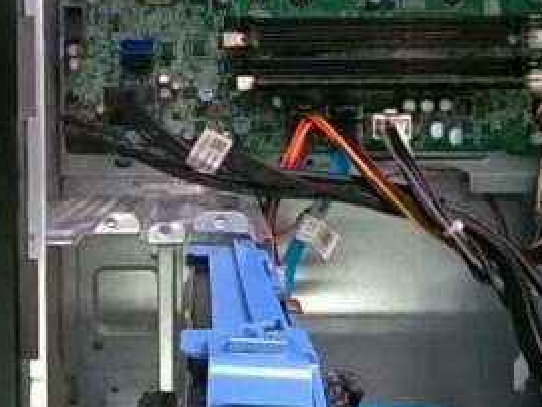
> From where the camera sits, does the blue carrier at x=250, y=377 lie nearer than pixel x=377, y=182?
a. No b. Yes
b.
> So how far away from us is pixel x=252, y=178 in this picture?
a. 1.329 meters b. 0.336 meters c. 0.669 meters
b.
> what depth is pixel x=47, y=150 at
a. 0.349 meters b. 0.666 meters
a.
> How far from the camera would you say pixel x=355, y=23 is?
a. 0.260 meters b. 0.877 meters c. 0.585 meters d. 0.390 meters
d.
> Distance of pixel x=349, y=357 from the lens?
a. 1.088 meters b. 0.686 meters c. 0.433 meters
c.
